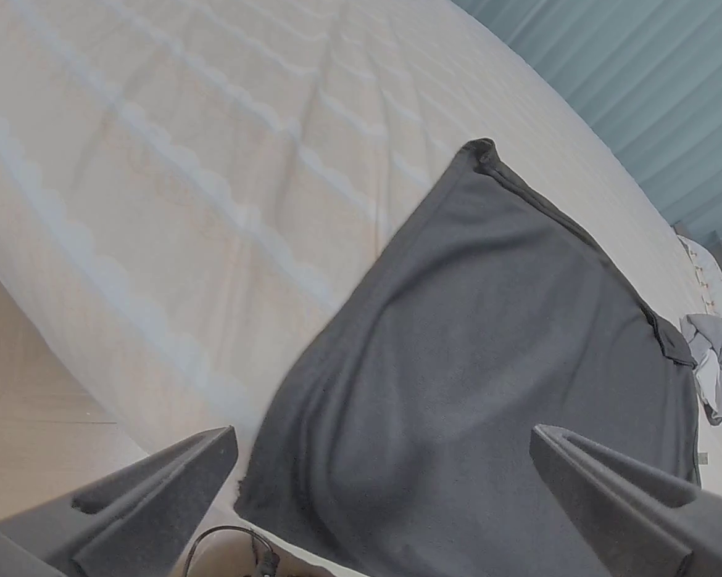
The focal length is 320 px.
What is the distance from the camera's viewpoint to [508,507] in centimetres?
16.3

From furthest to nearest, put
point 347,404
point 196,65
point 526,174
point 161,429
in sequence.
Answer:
point 526,174 → point 196,65 → point 347,404 → point 161,429

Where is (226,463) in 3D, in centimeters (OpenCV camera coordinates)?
(-4.4, 5.6, 9.2)

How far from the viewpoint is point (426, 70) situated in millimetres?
391

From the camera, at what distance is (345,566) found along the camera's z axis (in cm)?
12.5

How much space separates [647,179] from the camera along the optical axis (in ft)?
3.875

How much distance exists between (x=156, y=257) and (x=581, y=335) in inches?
13.60

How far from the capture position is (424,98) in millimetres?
340

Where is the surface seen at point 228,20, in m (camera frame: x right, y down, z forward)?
(-0.136, -0.263, 0.245)

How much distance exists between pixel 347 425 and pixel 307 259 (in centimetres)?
9.2

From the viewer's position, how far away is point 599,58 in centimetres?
98.5

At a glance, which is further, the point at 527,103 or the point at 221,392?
the point at 527,103

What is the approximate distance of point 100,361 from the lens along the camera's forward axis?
0.398ft

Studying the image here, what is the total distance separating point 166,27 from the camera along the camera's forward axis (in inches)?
8.12

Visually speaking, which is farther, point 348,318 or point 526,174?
point 526,174

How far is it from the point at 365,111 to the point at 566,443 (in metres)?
0.287

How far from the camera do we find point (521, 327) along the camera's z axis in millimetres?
234

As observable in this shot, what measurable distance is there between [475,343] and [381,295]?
75 millimetres

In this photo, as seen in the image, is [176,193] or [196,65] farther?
[196,65]

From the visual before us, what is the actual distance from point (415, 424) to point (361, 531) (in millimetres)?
61

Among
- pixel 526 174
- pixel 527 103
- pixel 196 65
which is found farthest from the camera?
pixel 527 103

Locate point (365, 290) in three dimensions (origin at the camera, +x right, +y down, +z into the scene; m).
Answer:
(0.002, 0.001, 0.188)

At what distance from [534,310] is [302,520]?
0.231m
